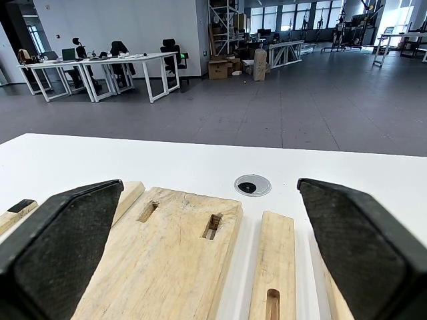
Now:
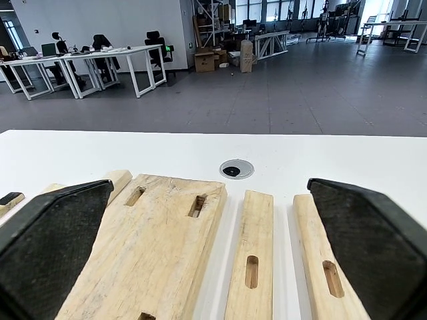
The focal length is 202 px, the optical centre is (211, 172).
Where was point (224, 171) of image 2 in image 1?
[239, 186]
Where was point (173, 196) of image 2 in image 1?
[186, 213]
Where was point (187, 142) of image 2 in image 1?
[201, 153]
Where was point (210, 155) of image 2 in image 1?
[225, 169]
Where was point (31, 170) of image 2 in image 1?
[46, 176]
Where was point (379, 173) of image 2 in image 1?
[407, 198]
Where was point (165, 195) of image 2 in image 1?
[179, 211]
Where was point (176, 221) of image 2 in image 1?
[190, 242]
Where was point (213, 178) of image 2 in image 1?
[229, 195]
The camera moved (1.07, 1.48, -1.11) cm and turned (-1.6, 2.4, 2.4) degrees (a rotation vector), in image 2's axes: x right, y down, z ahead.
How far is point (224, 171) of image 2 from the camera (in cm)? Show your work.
In image 1: (239, 186)
Lens distortion: small
Corrected for the turn = (239, 186) rotated by (1.6, -2.4, -2.4) degrees = (231, 179)
Parallax in y = 179 - 171 = 8 px, too small to triangulate
Depth ~ 33.7 cm
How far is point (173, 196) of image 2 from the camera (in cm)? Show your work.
In image 1: (186, 213)
Lens distortion: small
Corrected for the turn = (186, 213) rotated by (1.6, -2.4, -2.4) degrees = (179, 209)
Parallax in y = 209 - 196 = 13 px
Pixels from centre = 209 - 172 = 37 px
Depth = (focal length * move down - pixels from centre * move ahead) / parallax = (202 * 1.48 - 37 * (-1.11)) / 13 = (298.96 - (-41.07)) / 13 = 340.03 / 13 = 26.2 cm
